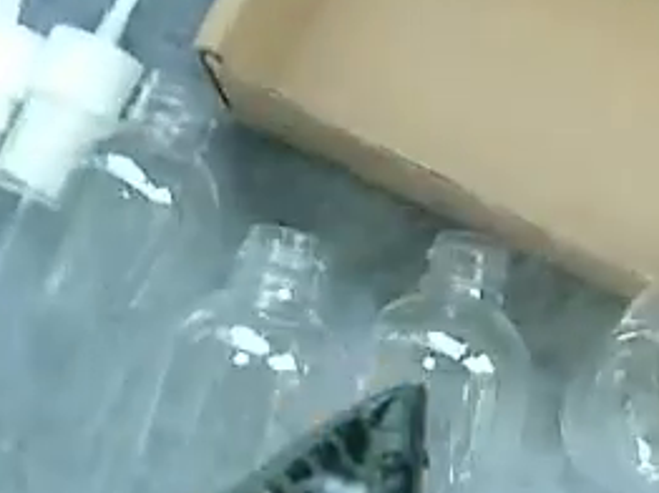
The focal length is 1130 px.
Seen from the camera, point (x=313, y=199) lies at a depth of 28.8 cm.
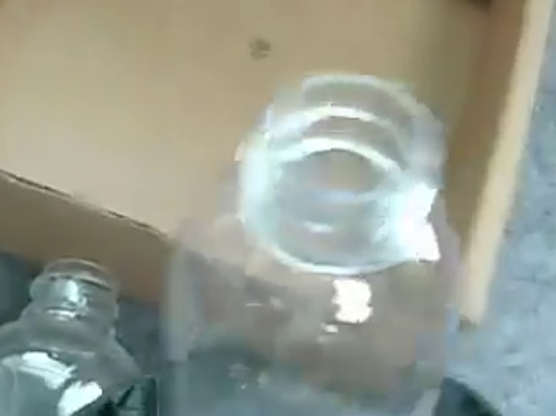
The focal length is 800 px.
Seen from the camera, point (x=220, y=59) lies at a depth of 23.6 cm.
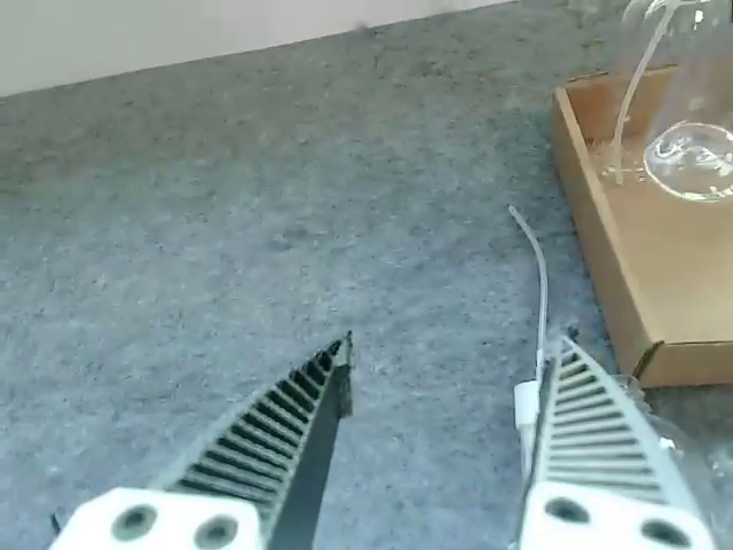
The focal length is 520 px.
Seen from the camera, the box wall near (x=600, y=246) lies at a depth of 22.1 cm.
